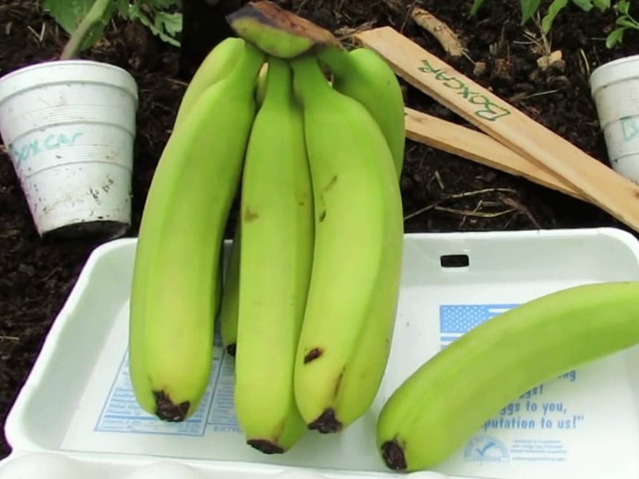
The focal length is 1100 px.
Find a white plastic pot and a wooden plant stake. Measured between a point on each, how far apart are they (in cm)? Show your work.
White plastic pot: at (70, 144), depth ≈ 59.9 cm
Wooden plant stake: at (603, 185), depth ≈ 62.8 cm
Gap in the image plane ≈ 29.6 cm
Depth gap = 62.8 − 59.9 = 2.9 cm
Straight-line distance = √(gap in the image plane² + depth gap²) = √(29.6² + 2.9²) = 29.7 cm
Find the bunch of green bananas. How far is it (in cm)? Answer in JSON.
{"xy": [279, 241], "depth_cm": 47.0}
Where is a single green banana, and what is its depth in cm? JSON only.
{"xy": [274, 266], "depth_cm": 46.6}
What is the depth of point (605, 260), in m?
0.581
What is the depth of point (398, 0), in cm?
76.5
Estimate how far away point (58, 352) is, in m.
0.531
